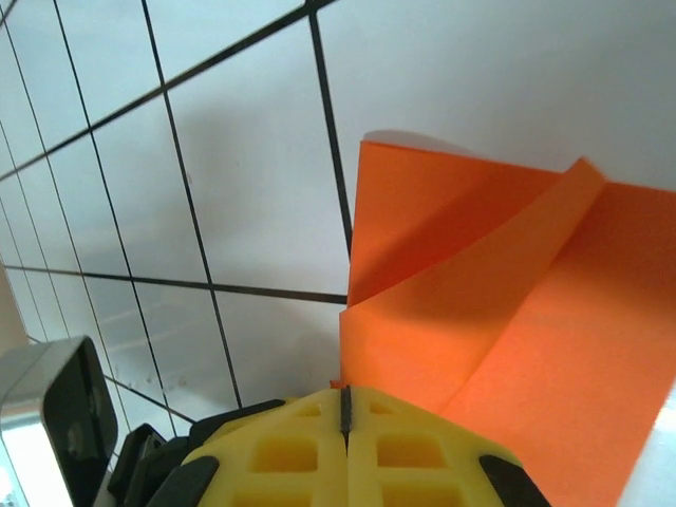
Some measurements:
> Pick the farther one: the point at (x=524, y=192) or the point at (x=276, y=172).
point at (x=276, y=172)
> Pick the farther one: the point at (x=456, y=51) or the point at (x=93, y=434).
point at (x=93, y=434)
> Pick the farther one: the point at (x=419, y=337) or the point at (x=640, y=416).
point at (x=419, y=337)
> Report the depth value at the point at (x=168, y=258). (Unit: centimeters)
24.2
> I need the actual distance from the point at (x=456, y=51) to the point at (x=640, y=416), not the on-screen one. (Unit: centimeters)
10.3
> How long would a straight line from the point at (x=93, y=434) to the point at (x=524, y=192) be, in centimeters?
15.5
